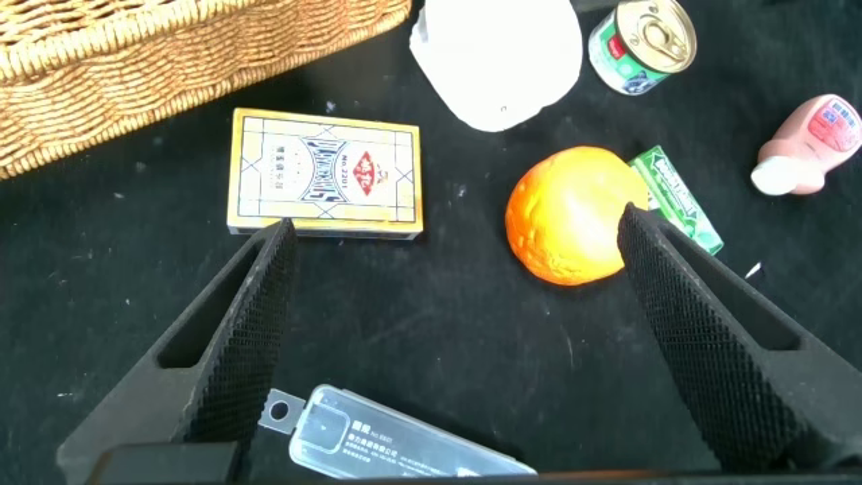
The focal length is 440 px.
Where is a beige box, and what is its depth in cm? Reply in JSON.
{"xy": [326, 173], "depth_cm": 22.1}
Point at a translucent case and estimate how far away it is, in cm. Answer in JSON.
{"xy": [404, 438], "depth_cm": 20.6}
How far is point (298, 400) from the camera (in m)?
0.199
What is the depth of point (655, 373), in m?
0.265
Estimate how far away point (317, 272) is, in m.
0.225
